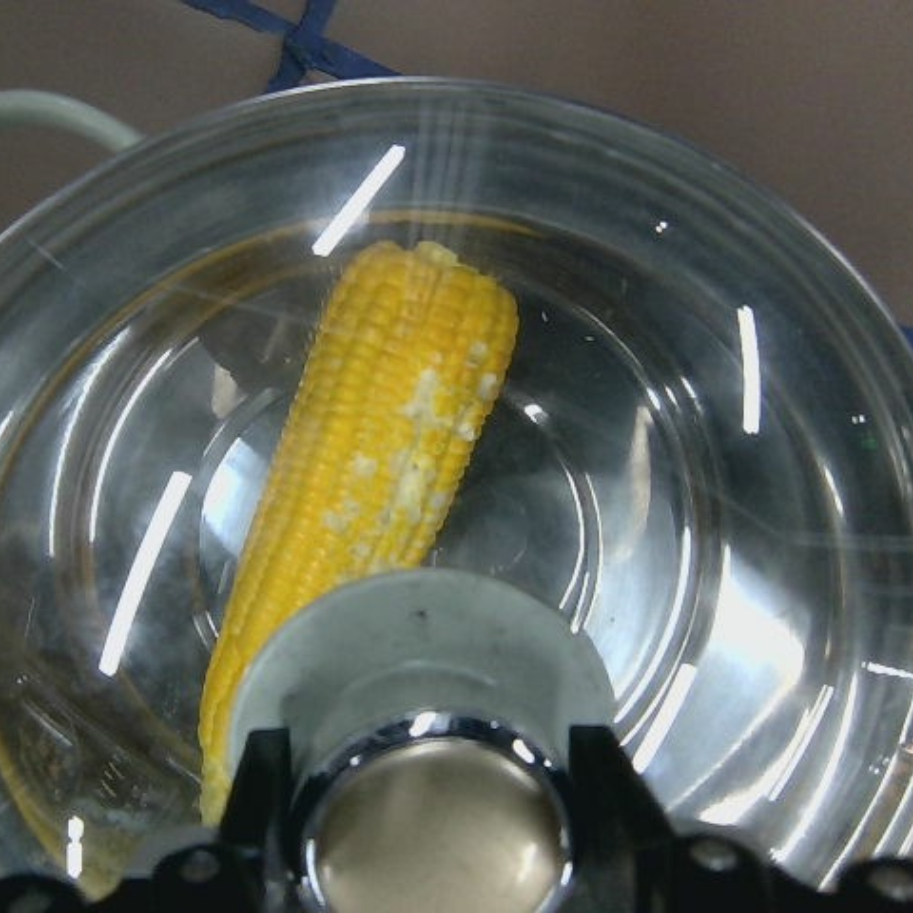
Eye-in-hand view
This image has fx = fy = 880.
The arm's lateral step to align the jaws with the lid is 8.1 cm to the right.
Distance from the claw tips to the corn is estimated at 10.7 cm.
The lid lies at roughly 23.5 cm from the camera.
